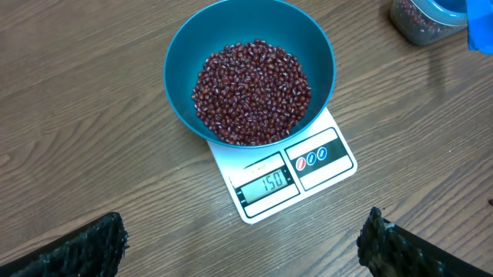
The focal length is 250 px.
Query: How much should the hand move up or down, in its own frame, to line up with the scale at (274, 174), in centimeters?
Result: 9.5 down
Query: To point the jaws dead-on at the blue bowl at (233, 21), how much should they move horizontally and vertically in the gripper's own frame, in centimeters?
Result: 1.6 to the left, 6.7 up
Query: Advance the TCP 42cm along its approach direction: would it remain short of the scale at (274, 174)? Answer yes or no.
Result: no
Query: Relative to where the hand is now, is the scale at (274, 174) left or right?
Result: right
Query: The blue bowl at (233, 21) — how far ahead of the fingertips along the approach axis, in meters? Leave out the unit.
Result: 0.247
